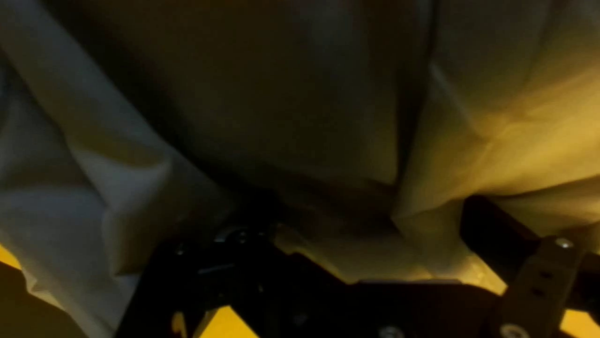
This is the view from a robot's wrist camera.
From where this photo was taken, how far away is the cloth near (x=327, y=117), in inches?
4.6 inches
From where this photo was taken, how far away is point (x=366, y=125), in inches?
4.7 inches
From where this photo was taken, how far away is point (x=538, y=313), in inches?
3.0 inches
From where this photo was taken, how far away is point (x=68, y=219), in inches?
4.6 inches
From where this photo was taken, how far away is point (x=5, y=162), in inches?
4.2 inches
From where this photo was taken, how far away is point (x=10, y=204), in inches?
4.4 inches
